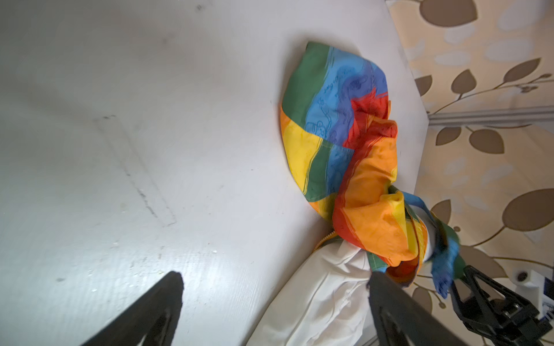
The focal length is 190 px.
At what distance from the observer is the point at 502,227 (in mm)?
567

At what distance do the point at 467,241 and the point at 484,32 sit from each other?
54.5cm

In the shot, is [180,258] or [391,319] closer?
[391,319]

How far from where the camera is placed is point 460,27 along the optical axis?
1.366 ft

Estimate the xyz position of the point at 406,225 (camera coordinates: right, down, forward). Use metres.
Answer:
(0.182, 0.068, 0.271)

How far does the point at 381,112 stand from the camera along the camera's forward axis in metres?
0.328

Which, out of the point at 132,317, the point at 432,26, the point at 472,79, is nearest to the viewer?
the point at 132,317

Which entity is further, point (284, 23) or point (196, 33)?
point (284, 23)

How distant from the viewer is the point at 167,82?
15.3 cm

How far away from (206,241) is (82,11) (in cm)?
17.9

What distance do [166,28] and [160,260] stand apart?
6.91 inches

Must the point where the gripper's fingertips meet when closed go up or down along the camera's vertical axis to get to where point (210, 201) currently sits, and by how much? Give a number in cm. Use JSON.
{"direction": "up", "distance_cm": 2.5}

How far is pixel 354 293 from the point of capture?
27.6 centimetres

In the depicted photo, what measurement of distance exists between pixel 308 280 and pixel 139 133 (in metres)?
0.244

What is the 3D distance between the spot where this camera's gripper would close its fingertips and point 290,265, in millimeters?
204

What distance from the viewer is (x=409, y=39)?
1.559 feet

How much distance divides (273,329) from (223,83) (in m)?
0.270

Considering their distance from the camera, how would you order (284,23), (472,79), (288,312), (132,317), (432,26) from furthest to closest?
(472,79) → (432,26) → (288,312) → (284,23) → (132,317)

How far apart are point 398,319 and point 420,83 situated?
730 millimetres

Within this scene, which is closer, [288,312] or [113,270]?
[113,270]

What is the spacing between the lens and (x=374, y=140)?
28.0cm

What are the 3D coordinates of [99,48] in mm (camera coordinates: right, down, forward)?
(-116, -77, 127)

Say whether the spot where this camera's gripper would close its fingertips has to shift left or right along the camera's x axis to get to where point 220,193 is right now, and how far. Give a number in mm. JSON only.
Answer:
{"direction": "left", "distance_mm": 56}

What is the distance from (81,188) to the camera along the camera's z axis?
5.05 inches

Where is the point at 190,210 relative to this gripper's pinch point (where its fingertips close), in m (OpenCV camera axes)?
(-0.079, -0.019, 0.083)

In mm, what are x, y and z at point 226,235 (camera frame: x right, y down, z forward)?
(-54, 62, 204)

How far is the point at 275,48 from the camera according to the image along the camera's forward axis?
0.219 metres
